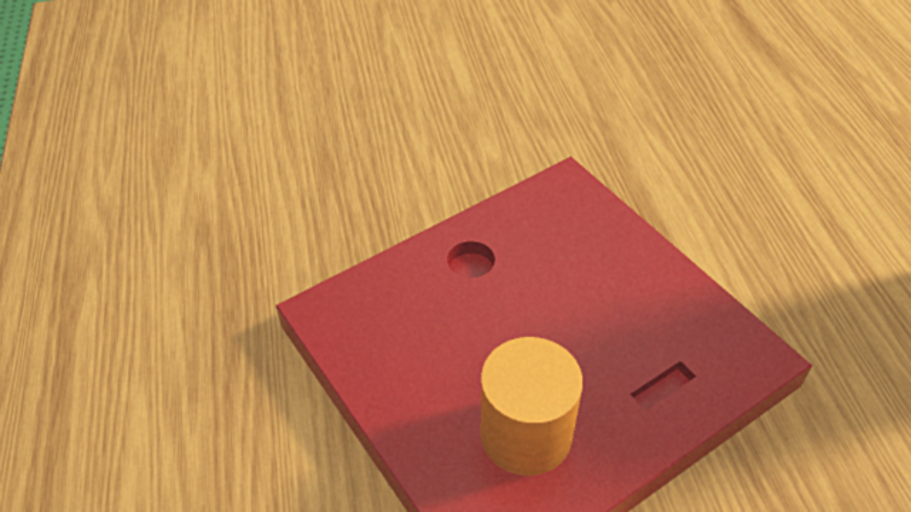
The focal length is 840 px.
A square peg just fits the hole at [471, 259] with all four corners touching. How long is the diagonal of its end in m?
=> 0.017 meters.
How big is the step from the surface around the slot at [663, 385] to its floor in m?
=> 0.005 meters.
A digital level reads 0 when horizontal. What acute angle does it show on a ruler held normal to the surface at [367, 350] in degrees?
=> 90°.
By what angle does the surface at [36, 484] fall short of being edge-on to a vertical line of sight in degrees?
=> 90°.
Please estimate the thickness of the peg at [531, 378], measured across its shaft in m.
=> 0.027 meters.
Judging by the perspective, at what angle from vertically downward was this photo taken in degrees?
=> 41°.
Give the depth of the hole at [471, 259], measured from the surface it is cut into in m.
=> 0.007 meters.
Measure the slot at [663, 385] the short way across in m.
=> 0.007 meters.
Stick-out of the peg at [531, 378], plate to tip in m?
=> 0.030 meters.
